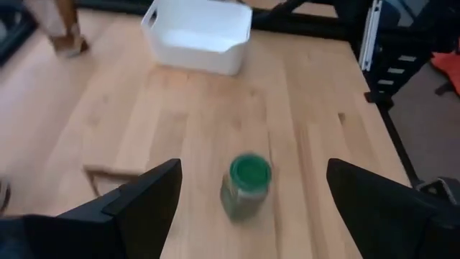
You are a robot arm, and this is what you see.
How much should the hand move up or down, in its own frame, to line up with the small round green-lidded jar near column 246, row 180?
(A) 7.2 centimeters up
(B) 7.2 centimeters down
B
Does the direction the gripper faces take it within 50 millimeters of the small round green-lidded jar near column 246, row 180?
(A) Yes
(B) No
B
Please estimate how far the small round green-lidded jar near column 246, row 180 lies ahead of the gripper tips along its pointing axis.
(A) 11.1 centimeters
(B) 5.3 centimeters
A
